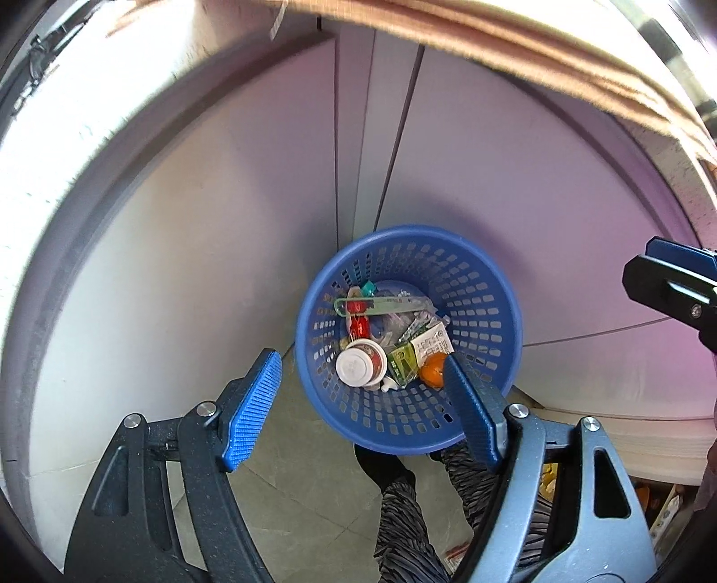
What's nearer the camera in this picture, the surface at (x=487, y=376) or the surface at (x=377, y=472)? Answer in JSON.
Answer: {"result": "surface at (x=487, y=376)"}
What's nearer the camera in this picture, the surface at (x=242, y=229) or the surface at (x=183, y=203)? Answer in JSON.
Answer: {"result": "surface at (x=183, y=203)"}
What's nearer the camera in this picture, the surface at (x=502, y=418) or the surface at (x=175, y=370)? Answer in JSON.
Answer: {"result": "surface at (x=502, y=418)"}
